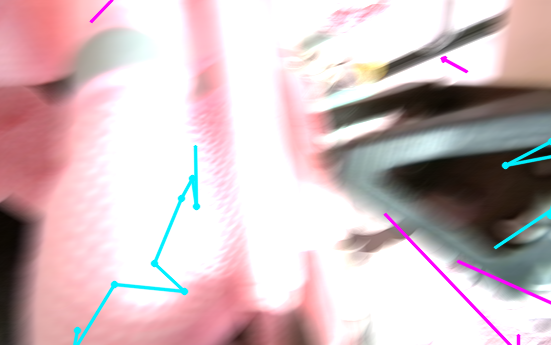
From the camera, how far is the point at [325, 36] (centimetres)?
61.9 centimeters

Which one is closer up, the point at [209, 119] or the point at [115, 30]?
the point at [115, 30]

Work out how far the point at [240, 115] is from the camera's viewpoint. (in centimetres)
7.1 centimeters

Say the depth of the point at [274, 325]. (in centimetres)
6.7 centimeters

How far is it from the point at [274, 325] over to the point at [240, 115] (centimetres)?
6.0 centimeters

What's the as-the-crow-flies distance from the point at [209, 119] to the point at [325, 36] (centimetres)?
65.0 centimeters

